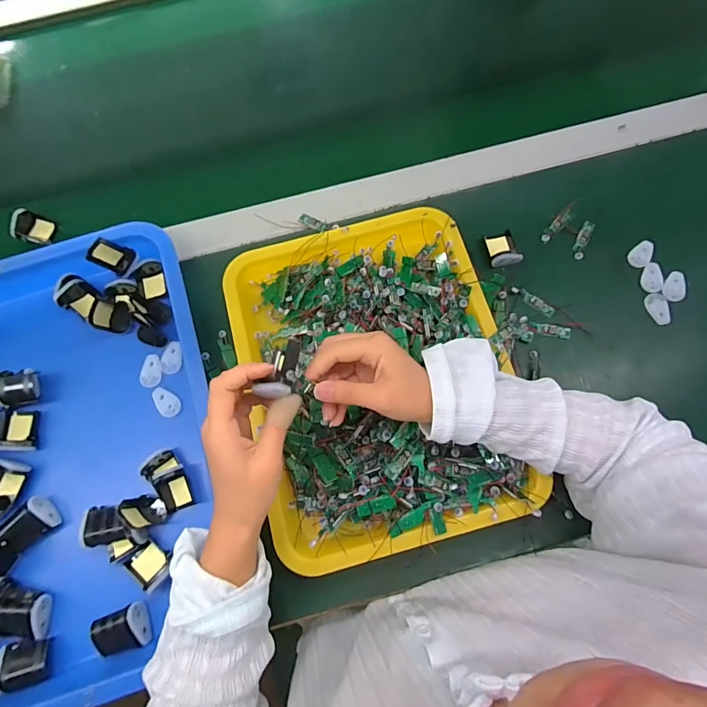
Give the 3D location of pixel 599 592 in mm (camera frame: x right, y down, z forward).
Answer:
(150, 145, 251)

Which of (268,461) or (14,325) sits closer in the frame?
(268,461)

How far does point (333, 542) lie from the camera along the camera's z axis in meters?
0.373

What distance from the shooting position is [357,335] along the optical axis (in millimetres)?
327

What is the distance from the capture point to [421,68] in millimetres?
1408

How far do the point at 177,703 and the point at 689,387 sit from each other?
544 millimetres

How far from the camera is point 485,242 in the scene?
476 millimetres

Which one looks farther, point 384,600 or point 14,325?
point 14,325

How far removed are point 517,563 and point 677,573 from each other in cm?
11.1

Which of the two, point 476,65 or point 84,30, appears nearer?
point 84,30

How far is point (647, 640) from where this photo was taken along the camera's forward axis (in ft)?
0.693

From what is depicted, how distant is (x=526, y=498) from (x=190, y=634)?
29.0cm

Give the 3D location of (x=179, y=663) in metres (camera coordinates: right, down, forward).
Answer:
(-0.124, 0.221, 0.294)

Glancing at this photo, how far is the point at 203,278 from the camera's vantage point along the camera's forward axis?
1.597 ft

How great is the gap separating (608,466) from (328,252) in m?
0.335

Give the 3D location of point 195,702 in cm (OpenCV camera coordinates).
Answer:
(-10.9, 24.0, 28.3)

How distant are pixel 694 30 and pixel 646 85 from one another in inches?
6.29

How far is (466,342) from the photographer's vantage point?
0.361 metres

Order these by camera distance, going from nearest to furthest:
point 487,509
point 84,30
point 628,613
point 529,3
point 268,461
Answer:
point 628,613 < point 268,461 < point 487,509 < point 84,30 < point 529,3

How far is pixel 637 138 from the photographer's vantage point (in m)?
0.510

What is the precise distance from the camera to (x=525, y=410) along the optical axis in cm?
33.5

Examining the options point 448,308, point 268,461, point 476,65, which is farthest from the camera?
point 476,65

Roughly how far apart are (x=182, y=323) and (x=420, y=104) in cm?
144.1
